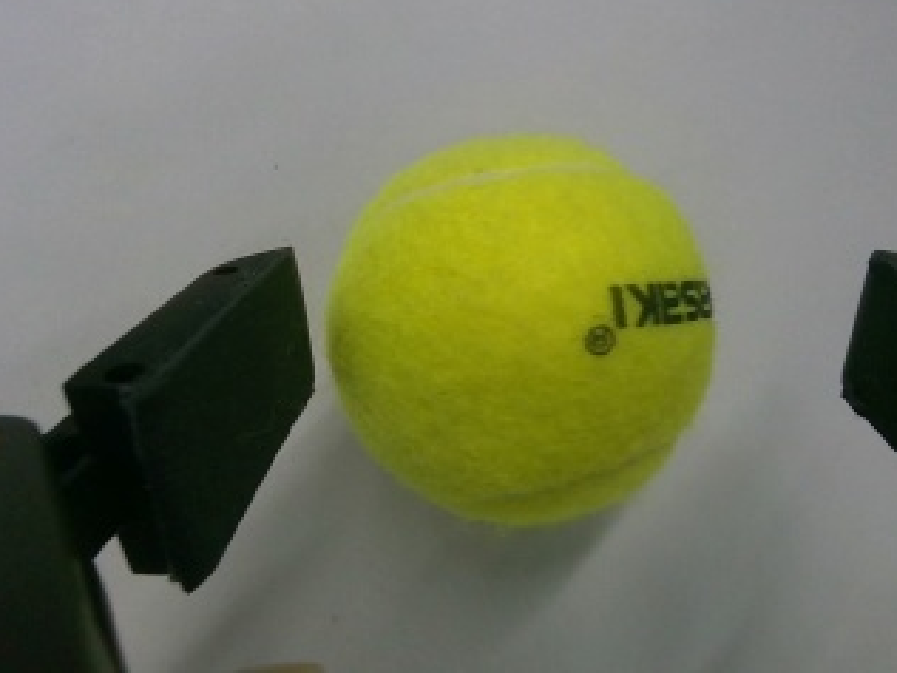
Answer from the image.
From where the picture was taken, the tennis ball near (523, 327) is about 8 centimetres away.
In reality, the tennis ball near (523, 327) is 6 centimetres wide.
